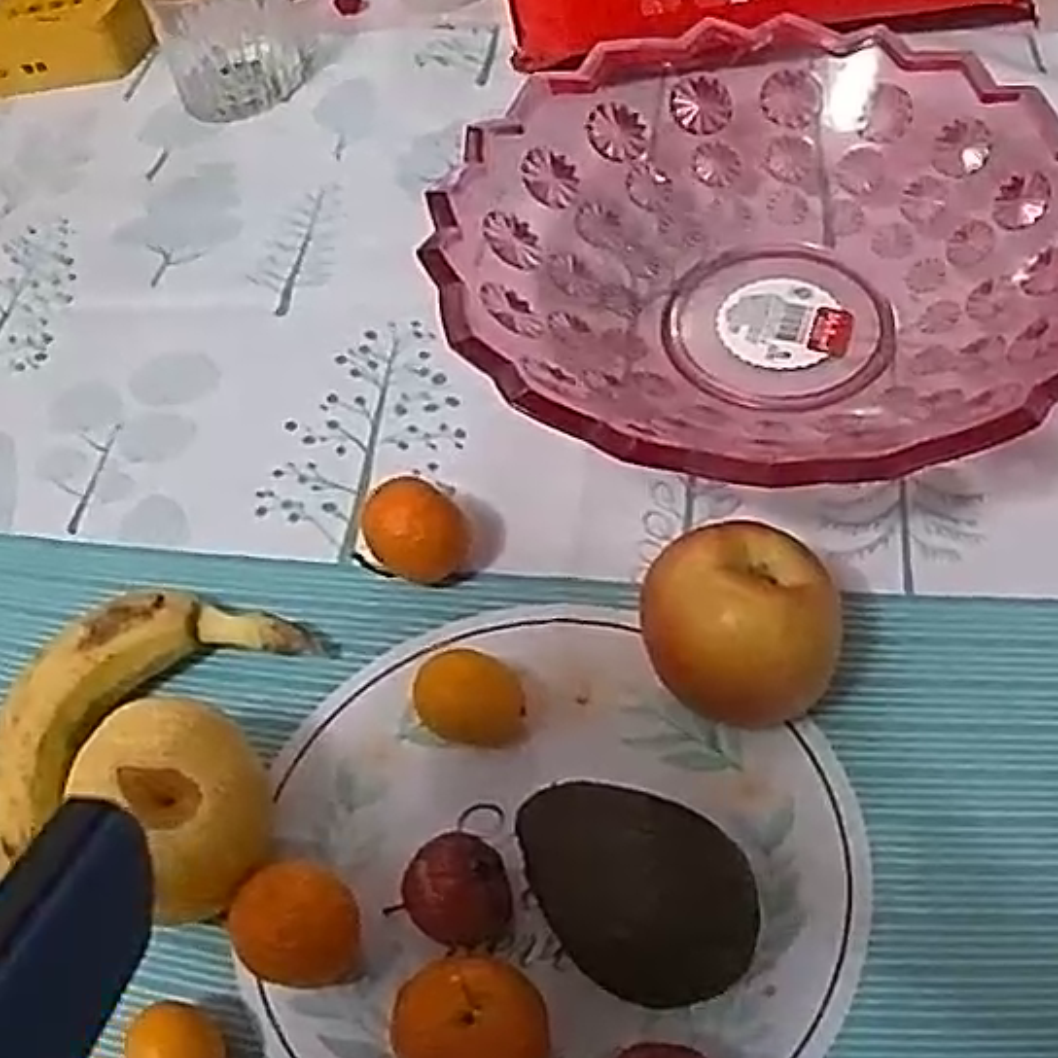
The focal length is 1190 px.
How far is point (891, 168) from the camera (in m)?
0.526
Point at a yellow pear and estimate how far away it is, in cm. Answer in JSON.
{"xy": [174, 800], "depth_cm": 33.6}
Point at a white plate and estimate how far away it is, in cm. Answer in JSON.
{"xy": [786, 741], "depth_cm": 38.5}
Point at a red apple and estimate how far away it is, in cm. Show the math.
Pixel: (740, 623)
Edge pixels: (740, 520), (740, 728)
Apparent size = 728 - 520 = 208 px
Real size ≈ 6.5 cm
Depth = focal length * real size / apparent size = 1190 * 6.5 / 208 = 37.2 cm
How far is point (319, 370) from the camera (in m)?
0.509
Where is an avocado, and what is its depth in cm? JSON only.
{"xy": [642, 889], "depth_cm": 30.7}
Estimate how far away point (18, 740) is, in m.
0.367
